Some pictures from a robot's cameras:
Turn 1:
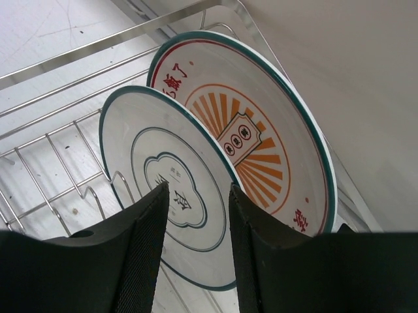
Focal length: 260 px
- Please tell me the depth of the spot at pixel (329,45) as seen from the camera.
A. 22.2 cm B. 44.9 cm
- A.
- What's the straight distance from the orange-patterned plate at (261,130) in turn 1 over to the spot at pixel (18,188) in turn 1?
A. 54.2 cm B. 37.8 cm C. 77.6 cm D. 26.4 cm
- D.
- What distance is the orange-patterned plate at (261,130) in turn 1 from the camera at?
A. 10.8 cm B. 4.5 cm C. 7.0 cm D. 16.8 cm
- D.
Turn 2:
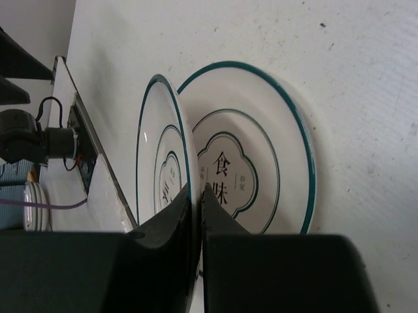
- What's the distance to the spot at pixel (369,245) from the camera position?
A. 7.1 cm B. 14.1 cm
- B.
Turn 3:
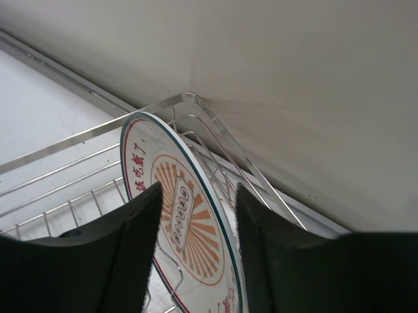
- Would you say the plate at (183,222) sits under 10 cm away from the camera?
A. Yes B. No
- B.
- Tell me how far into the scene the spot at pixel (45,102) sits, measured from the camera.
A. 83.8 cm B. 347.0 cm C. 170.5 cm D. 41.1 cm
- D.
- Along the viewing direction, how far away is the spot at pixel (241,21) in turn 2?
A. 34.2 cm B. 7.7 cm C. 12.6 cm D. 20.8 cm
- D.
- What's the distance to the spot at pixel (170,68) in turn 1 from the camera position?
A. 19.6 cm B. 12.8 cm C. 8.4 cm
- A.
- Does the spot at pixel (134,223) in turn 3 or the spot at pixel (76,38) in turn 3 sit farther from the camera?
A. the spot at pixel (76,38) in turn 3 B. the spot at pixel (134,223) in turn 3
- A.
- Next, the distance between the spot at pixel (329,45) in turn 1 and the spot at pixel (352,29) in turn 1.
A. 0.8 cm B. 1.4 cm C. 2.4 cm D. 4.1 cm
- C.
